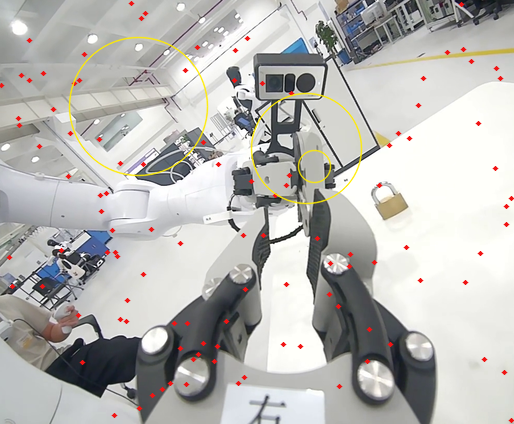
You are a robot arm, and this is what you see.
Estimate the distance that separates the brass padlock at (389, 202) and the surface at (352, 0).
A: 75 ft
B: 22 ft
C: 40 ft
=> B
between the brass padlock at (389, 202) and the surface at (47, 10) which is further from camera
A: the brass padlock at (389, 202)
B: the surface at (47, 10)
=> B
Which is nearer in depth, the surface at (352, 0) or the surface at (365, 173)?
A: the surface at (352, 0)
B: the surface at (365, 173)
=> B
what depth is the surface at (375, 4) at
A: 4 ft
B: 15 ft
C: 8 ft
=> B
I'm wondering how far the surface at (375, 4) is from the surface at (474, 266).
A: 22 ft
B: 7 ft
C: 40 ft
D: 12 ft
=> A
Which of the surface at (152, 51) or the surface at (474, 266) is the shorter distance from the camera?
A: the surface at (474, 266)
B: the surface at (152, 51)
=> A
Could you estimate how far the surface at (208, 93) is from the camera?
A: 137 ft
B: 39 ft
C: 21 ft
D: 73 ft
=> C
